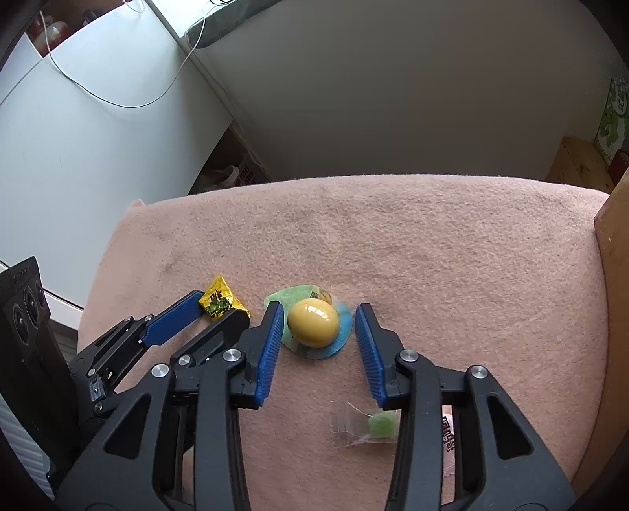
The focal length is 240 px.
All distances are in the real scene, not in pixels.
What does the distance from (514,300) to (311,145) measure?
0.669 meters

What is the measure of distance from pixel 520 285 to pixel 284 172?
793 mm

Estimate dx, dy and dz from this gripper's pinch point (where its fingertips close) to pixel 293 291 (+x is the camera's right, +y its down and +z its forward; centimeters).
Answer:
(-1.4, -1.1, 1.3)

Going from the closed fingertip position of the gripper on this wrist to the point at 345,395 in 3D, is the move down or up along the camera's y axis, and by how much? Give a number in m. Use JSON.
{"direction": "down", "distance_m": 0.039}

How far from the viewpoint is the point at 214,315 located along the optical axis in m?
0.151

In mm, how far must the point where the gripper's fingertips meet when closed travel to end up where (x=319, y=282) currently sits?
21

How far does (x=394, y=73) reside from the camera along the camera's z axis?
40.5 cm

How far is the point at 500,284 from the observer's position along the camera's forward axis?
100 millimetres

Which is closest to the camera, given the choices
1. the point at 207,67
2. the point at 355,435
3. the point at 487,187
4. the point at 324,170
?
the point at 355,435

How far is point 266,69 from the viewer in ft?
1.490

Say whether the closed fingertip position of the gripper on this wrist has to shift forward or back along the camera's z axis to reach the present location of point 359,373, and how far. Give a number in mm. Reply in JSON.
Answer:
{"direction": "back", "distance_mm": 19}

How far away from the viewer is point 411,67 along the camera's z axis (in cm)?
38.0

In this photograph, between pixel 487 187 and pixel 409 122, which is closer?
pixel 487 187

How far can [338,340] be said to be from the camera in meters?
0.121

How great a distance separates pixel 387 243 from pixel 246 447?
0.153m

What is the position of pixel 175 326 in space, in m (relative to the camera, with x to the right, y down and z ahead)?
(-0.099, 0.055, 0.145)

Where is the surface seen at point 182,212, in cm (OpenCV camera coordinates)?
(-14.4, -3.9, 23.3)

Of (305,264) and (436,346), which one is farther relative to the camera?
(305,264)

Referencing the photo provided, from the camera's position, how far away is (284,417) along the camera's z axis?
0.111 m

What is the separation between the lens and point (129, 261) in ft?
0.809

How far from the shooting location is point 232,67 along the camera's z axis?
452 mm

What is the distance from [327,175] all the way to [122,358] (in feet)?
2.468

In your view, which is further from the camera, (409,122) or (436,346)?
(409,122)

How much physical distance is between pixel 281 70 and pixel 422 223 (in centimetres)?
53.2

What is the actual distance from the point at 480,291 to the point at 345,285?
7.6 centimetres

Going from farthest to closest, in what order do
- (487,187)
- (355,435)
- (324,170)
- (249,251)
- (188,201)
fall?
(324,170)
(188,201)
(249,251)
(487,187)
(355,435)

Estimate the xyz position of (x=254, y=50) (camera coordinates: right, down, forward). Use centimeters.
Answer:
(-14.0, -45.5, 40.5)
